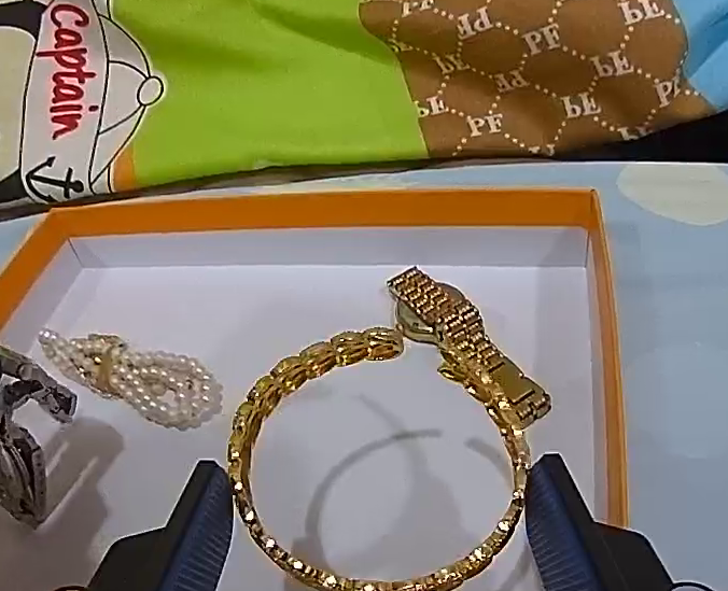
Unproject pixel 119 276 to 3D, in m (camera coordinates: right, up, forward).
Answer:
(-0.098, 0.008, 0.255)

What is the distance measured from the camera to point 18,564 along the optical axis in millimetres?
164

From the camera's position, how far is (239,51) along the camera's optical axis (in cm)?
34.0

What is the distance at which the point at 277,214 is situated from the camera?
9.01 inches

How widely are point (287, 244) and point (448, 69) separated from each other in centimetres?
14.3

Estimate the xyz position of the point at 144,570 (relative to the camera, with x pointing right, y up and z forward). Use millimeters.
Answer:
(-29, -35, 78)

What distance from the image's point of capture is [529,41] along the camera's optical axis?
278 mm

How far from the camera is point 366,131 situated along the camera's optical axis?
1.068ft

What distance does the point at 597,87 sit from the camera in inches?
10.92

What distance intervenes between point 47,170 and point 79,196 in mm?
26

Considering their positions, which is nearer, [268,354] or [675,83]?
[268,354]

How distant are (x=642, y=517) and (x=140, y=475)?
13.9 centimetres

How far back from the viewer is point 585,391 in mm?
178

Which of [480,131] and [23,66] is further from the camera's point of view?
[23,66]

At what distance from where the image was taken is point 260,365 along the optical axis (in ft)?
0.681

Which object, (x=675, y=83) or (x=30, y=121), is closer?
(x=675, y=83)

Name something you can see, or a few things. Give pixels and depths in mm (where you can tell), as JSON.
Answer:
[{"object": "pearl bracelet", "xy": [136, 380]}, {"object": "gold bangle", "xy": [378, 461]}, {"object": "gold watch", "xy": [464, 332], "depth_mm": 194}, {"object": "shallow orange box", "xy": [604, 364]}]

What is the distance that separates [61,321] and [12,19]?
0.219 metres
